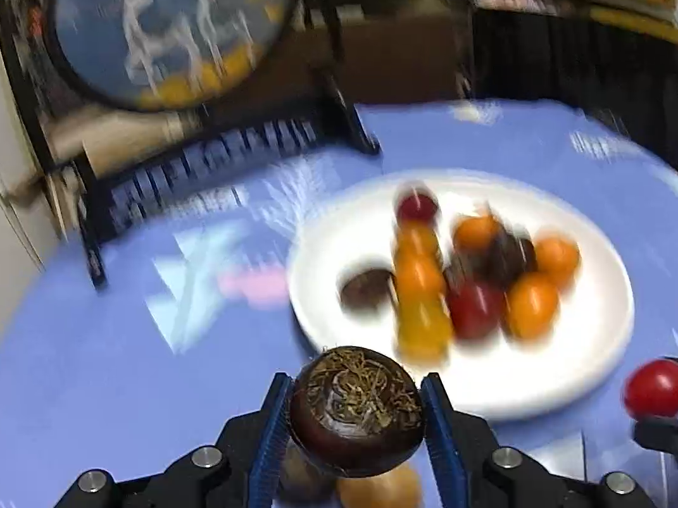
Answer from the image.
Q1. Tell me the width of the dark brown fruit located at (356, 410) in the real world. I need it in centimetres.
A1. 3.8

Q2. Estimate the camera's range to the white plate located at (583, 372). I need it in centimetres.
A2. 19.2

